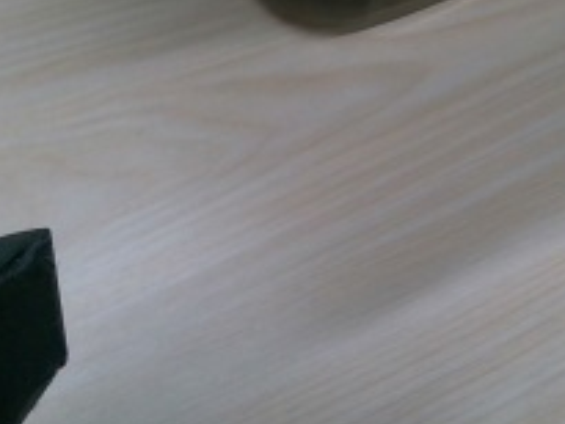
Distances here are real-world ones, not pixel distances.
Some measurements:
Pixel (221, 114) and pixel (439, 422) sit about 10.6cm from each other.
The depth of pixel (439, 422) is 13.2cm.
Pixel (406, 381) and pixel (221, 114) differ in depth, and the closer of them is pixel (406, 381).
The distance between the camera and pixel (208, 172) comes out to 17.1cm.
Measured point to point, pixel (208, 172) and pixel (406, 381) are 7.8cm apart.
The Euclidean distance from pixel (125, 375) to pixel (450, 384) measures 7.5cm.
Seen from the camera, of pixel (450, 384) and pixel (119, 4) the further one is pixel (119, 4).
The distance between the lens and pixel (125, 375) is 13.8cm.
